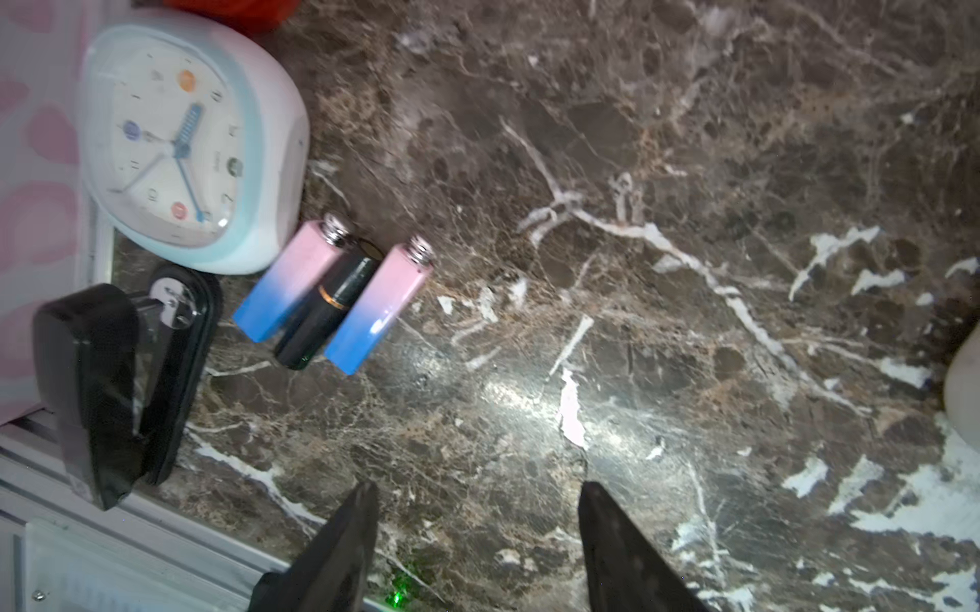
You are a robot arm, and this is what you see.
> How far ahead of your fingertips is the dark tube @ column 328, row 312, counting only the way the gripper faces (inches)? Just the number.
3.7
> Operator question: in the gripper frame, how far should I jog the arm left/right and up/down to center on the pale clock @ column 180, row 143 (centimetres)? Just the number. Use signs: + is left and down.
[13.1, -8.0]
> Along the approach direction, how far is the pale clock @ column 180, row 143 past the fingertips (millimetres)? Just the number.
103
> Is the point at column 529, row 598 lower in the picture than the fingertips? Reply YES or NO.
YES
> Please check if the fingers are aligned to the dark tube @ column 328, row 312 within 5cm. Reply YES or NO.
NO
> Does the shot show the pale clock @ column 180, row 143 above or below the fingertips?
above
